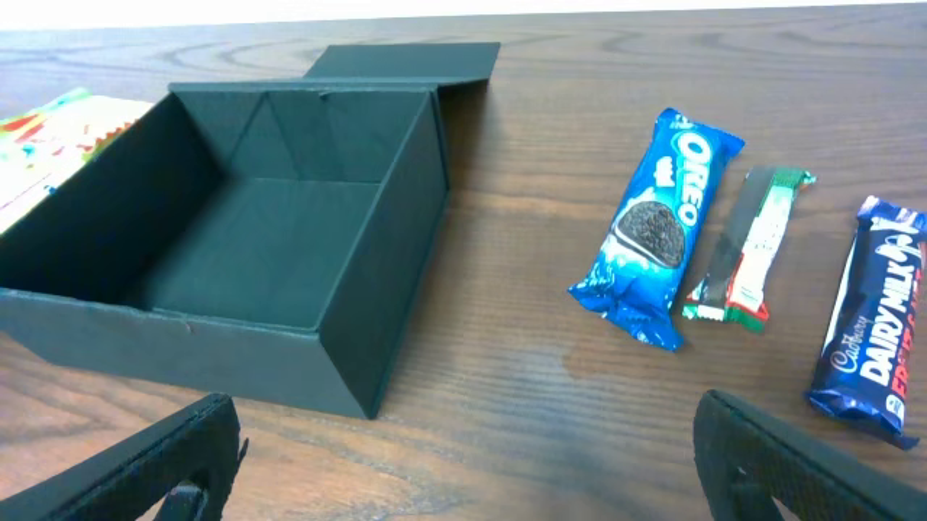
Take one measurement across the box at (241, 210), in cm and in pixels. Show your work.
Real size: about 21.3 cm
Edge pixels: (71, 179), (429, 245)
Size in the image = sqrt((429 - 71)^2 + (245 - 179)^2) = 364 px
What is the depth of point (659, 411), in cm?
22.1
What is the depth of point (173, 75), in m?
0.54
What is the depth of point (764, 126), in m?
0.35
